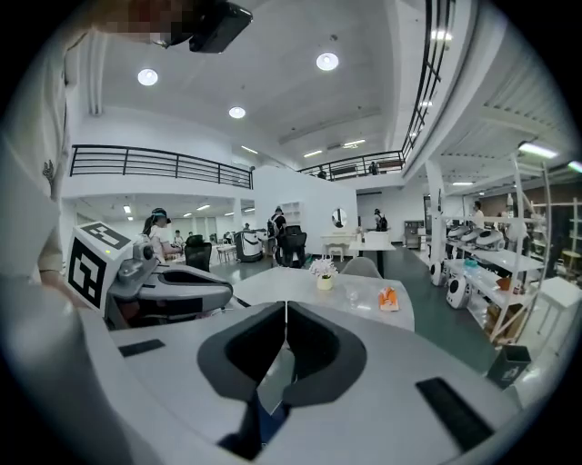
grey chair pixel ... (361, 266)
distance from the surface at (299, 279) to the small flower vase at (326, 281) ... 1ft
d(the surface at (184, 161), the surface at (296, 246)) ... 14ft
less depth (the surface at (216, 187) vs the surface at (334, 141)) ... the surface at (216, 187)
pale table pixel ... (289, 287)
